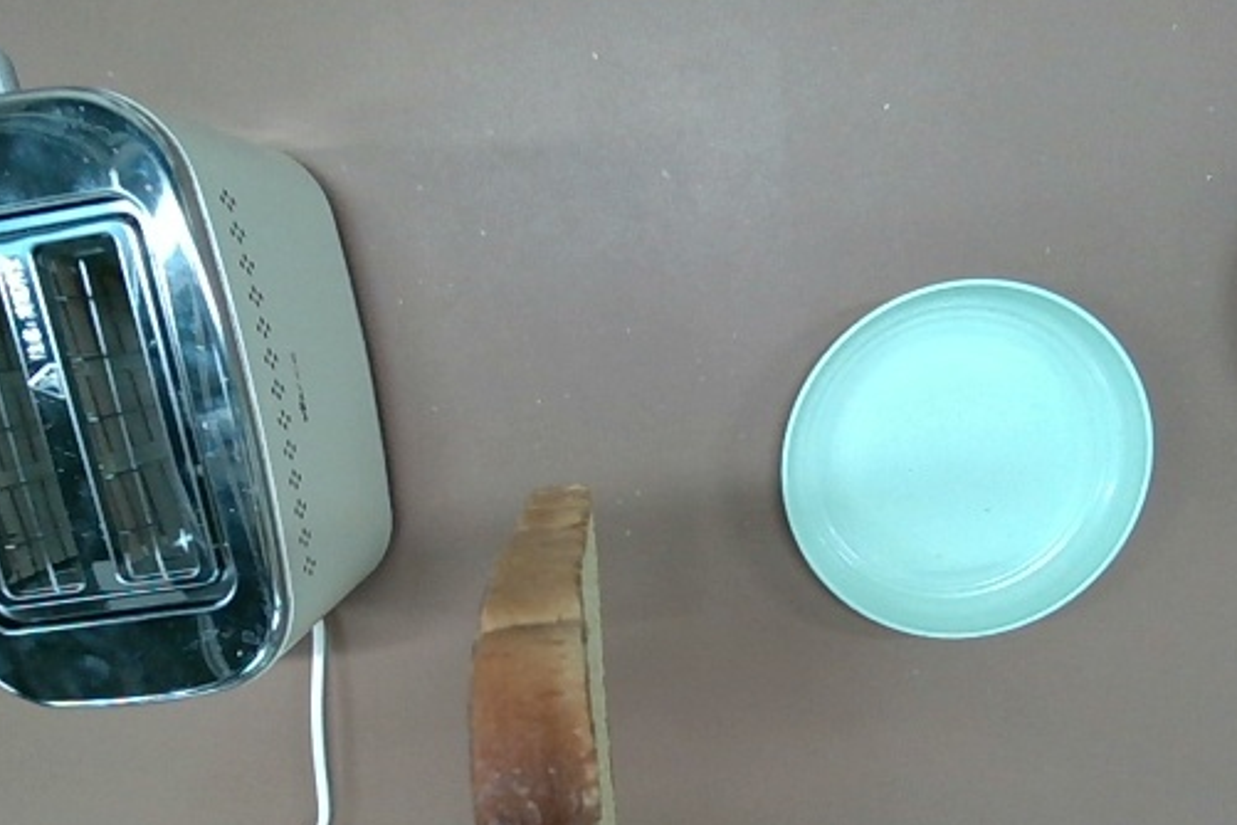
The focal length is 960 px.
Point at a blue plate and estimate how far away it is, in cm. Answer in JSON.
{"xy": [969, 435], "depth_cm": 53.4}
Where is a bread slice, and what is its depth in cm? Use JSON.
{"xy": [539, 749], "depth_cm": 13.4}
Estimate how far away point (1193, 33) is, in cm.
48.2
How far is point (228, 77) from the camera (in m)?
0.52
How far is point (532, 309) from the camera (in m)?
0.54
